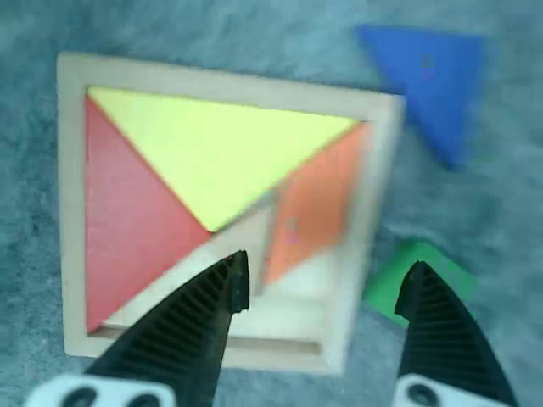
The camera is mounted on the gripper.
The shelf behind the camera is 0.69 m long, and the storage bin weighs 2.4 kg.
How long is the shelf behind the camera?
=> The shelf is 0.69 m long.
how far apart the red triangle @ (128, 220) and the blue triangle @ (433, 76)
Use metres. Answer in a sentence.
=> A string stretched from the red triangle @ (128, 220) to the blue triangle @ (433, 76) would measure 0.136 meters.
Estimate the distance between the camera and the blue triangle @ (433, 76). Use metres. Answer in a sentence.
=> Relative to the camera, the blue triangle @ (433, 76) sits at a depth of 0.152 meters.
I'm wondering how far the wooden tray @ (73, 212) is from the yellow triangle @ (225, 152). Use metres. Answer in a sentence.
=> The distance separating the yellow triangle @ (225, 152) and the wooden tray @ (73, 212) is roughly 0.068 meters.
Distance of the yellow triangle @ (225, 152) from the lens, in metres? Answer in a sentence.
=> The yellow triangle @ (225, 152) is at a depth of 0.158 meters.
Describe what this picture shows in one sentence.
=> A gripper is above a square wooden tray holding some colourful flat shapes, with two more pieces lying outside it on a mottled surface.
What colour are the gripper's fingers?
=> Mostly black
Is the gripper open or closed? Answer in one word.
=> Open
